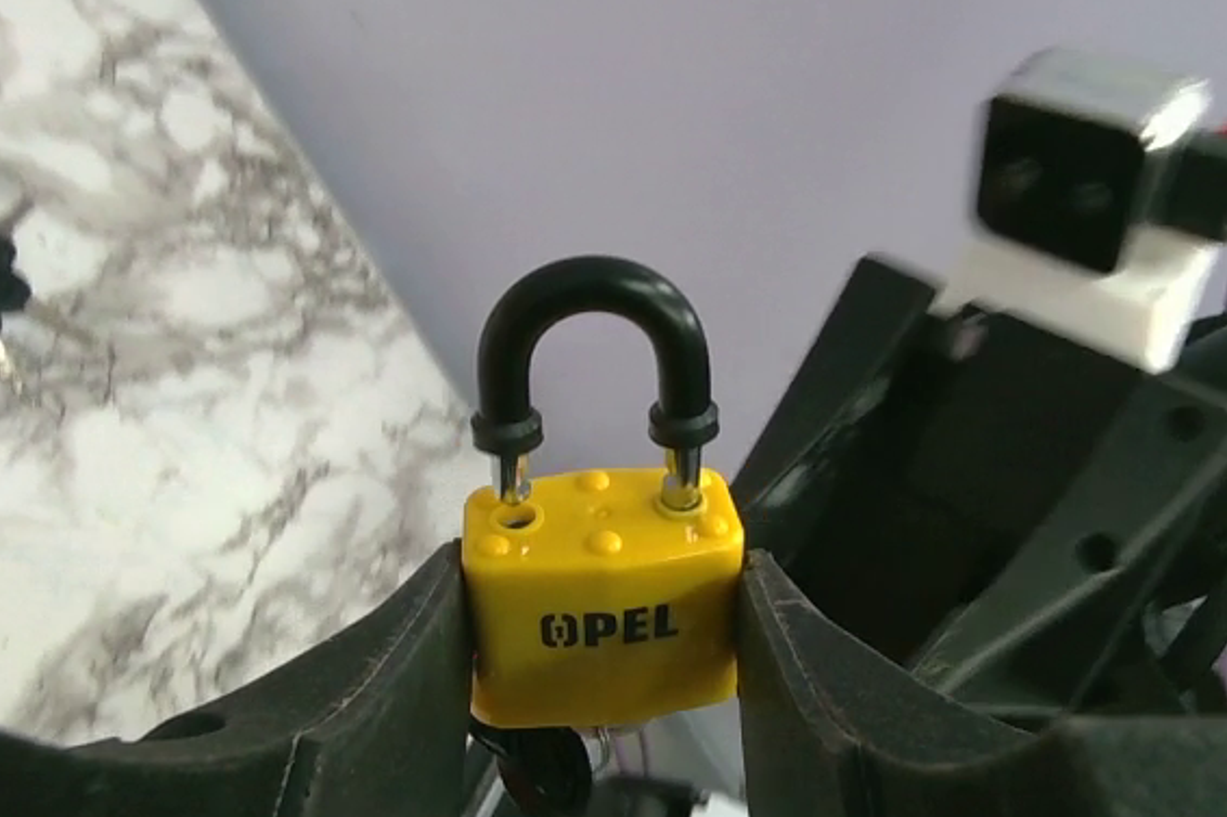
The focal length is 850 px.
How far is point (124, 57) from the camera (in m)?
0.518
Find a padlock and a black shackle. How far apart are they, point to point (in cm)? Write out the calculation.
Padlock: pixel (601, 571), depth ≈ 12.6 cm
Black shackle: pixel (577, 287), depth ≈ 11.2 cm
Gap across the image ≈ 3.9 cm
Depth gap = 12.6 − 11.2 = 1.4 cm
Straight-line distance = √(gap across the image² + depth gap²) = √(3.9² + 1.4²) = 4.1 cm
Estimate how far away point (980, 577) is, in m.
0.195
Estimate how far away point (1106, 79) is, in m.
0.184
